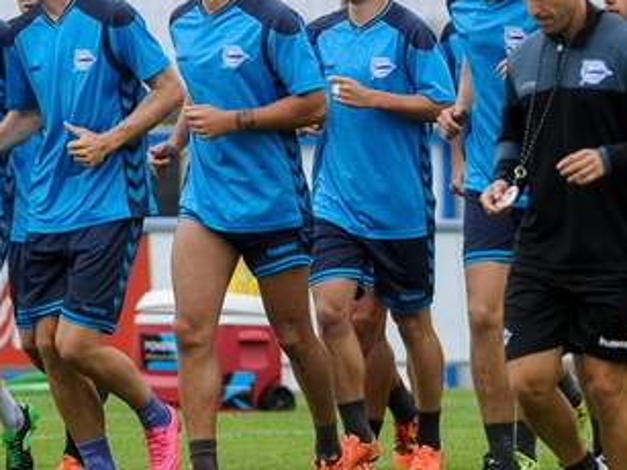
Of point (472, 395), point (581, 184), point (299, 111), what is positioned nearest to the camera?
point (581, 184)

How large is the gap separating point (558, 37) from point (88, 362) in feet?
12.4

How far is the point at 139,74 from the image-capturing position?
1828cm

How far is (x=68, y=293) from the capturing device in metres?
18.3

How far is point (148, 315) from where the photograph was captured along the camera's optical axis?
31.5 meters

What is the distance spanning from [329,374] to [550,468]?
3.62 metres

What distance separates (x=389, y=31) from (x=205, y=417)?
319 centimetres

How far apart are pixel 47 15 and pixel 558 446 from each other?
4.31 meters

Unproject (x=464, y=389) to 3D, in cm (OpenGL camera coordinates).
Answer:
(136, -138, -3848)

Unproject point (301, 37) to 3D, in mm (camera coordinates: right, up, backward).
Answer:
(-51, 828, -18018)

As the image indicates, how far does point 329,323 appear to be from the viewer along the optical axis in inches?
780

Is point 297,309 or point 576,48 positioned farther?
point 297,309

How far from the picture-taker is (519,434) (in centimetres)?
2116

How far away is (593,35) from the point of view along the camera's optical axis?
15.0 meters

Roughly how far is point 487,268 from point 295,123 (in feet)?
6.25

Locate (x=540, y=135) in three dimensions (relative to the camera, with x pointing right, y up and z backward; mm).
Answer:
(797, 348, -15093)

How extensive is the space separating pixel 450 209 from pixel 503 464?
2178 centimetres

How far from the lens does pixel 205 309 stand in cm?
1792

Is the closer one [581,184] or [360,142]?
[581,184]

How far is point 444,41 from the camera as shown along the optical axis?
2181cm

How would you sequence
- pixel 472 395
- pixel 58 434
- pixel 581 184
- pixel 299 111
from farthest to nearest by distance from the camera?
pixel 472 395
pixel 58 434
pixel 299 111
pixel 581 184

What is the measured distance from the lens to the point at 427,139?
2071 cm

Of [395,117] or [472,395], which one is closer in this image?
[395,117]
